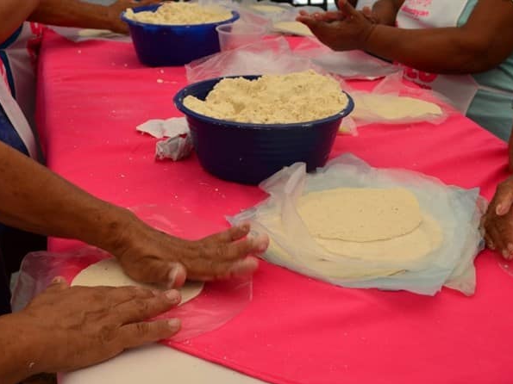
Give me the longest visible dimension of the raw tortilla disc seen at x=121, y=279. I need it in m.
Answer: 0.16
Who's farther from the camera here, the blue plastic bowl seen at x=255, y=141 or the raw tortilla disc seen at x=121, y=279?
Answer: blue plastic bowl
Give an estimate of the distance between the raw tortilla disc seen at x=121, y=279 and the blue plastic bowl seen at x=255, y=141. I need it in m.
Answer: 0.32
